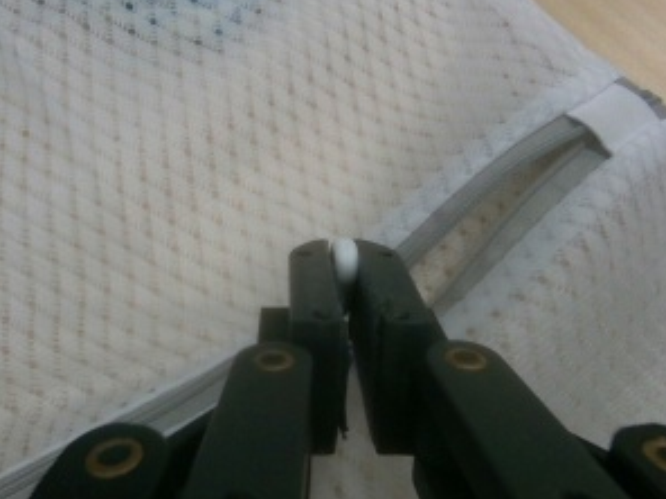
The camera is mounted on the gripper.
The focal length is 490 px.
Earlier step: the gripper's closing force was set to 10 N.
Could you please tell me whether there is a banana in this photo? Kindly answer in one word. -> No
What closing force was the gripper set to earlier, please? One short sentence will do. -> The gripper's closing force was set to 10 N.
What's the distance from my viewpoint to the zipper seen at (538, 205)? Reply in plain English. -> Looking through the camera, the zipper seen at (538, 205) is about 135mm away.
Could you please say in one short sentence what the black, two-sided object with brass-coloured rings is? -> It is a robotic or hand-held gripper.
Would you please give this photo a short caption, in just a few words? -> Gripper at a mesh bag's zipper
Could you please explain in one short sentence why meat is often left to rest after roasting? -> Resting lets the juices settle back through the meat so it stays moist when cut.
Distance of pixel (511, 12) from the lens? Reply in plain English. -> From the lens, pixel (511, 12) is about 158mm away.
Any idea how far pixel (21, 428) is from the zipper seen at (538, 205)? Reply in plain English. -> The straight-line distance between pixel (21, 428) and the zipper seen at (538, 205) is 147mm.
